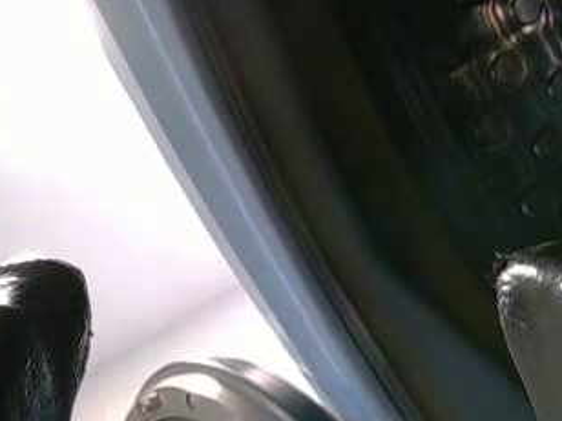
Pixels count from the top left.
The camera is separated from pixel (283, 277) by 33.0cm.
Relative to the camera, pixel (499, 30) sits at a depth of 50.3cm.
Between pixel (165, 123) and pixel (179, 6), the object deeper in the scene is pixel (165, 123).
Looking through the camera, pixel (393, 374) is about 31.7cm away.
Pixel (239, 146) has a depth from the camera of 29.8cm.
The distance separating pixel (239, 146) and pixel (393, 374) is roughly 11.8cm.
